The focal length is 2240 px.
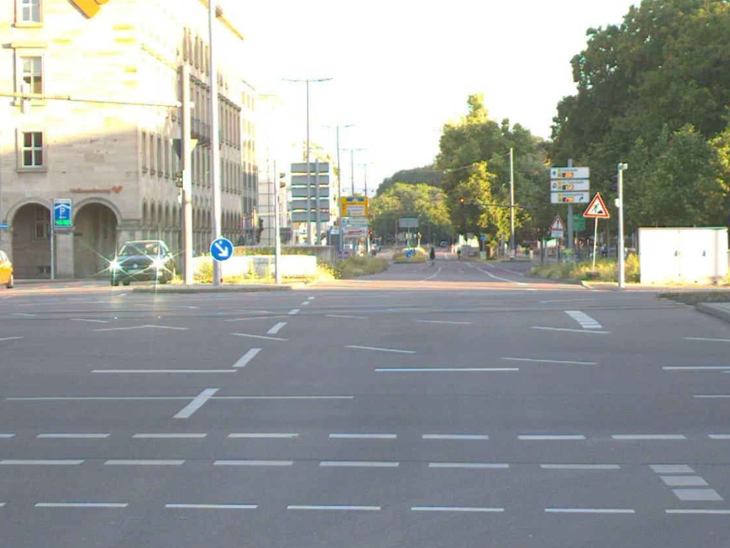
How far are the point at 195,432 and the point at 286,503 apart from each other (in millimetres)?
4264

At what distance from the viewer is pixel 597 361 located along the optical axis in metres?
23.8

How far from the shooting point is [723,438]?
53.7 ft

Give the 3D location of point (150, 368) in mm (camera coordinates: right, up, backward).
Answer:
(-2215, -978, -23267)

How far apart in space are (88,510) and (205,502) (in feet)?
2.30

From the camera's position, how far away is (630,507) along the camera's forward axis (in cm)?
1262

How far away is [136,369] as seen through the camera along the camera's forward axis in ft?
76.4

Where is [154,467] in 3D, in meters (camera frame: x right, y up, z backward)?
(-1.36, -1.24, -14.57)

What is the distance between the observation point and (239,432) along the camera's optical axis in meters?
16.8

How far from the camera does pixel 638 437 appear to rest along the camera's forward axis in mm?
16397

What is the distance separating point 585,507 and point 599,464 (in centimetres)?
226

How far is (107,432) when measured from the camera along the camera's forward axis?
55.5ft

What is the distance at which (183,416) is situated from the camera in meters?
18.0

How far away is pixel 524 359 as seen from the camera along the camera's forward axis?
24399mm

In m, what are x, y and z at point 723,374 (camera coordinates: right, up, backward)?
(3.54, -0.99, -22.06)
